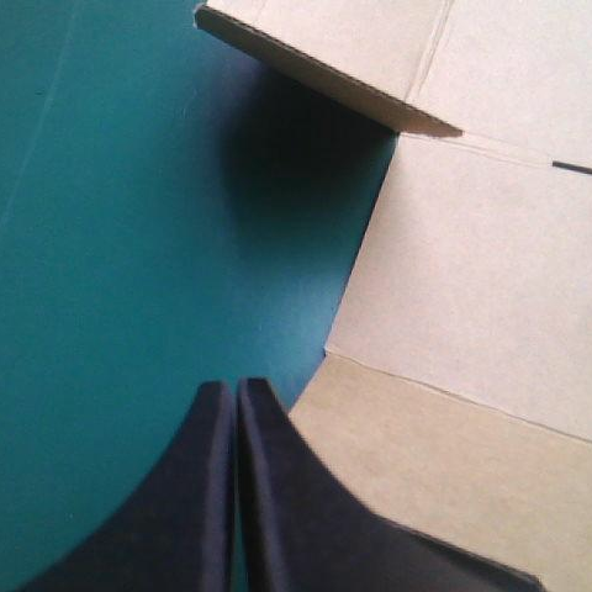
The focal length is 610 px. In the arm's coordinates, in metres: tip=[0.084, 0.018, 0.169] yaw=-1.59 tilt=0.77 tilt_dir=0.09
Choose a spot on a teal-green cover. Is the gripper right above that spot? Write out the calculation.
Teal-green cover: at (22, 248)
Spot straight below the gripper: (264, 467)
Offset right in the image ≈ -0.098 m
Offset up in the image ≈ 0.091 m
Image right, in the arm's axes = (cos(yaw), sin(yaw)) = (cos(-1.59), sin(-1.59)) = (-0.019, -1.000)
Image up, in the arm's axes = (-sin(yaw), cos(yaw)) = (1.000, -0.019)
Move = offset right · image right + offset up · image up = -0.098 · (-0.019, -1.000) + 0.091 · (1.000, -0.019) = (0.093, 0.096) m
Target = tip + move = (0.084, 0.018) + (0.093, 0.096) = (0.177, 0.114) m
Distance to move = √(0.093² + 0.096²) = 0.134 m
Lined up (within 0.02 m)? 0.134 ≥ 0.02, so no
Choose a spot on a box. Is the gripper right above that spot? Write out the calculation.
Box: at (491, 283)
Spot straight below the gripper: (264, 467)
Offset right in the image ≈ 0.085 m
Offset up in the image ≈ 0.061 m
Image right, in the arm's axes = (cos(yaw), sin(yaw)) = (cos(-1.59), sin(-1.59)) = (-0.019, -1.000)
Image up, in the arm's axes = (-sin(yaw), cos(yaw)) = (1.000, -0.019)
Move = offset right · image right + offset up · image up = 0.085 · (-0.019, -1.000) + 0.061 · (1.000, -0.019) = (0.059, -0.086) m
Target = tip + move = (0.084, 0.018) + (0.059, -0.086) = (0.143, -0.068) m
Distance to move = √(0.059² + (-0.086)²) = 0.104 m
Lined up (within 0.02 m)? 0.104 ≥ 0.02, so no
